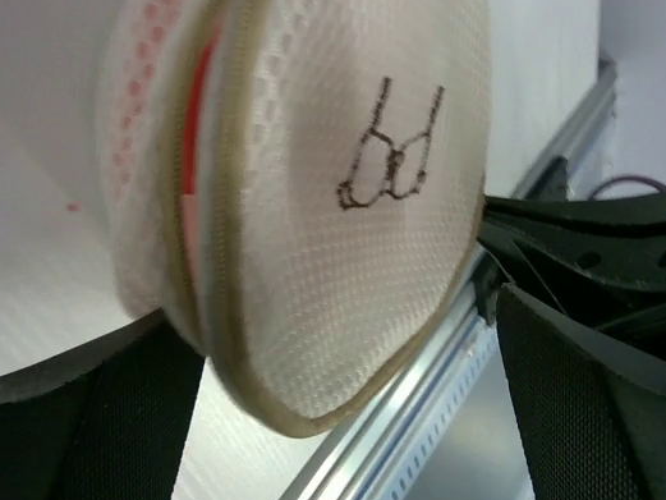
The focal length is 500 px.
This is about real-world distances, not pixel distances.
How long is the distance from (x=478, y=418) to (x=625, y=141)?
1.449ft

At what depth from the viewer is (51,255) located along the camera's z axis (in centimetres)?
16.5

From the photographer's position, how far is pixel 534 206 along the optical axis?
0.217 meters

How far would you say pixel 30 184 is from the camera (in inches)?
6.11

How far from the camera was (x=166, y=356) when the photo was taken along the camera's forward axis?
0.117m

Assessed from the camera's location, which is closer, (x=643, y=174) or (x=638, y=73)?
(x=638, y=73)

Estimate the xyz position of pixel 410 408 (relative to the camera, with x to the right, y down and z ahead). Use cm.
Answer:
(6.1, 12.3, 39.0)

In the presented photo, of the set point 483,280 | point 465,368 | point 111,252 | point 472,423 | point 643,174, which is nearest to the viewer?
point 111,252

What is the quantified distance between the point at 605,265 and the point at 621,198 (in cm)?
3.4

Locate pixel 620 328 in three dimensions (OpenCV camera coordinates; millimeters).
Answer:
(107, 29, 182)

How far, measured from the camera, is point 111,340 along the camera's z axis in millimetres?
105

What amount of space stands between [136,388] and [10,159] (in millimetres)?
91

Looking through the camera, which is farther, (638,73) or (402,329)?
(638,73)

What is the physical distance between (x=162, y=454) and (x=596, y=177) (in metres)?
0.675

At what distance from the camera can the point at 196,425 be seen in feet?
0.753

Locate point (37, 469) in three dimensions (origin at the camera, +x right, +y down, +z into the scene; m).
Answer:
(-0.041, 0.031, 0.072)

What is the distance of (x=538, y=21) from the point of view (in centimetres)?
41.1

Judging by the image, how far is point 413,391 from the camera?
0.389 meters

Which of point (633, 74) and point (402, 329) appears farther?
point (633, 74)

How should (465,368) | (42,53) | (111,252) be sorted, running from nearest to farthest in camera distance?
(42,53)
(111,252)
(465,368)

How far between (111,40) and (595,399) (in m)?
0.169

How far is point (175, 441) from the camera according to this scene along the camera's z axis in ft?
0.402

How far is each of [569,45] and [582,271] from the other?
39.5 cm
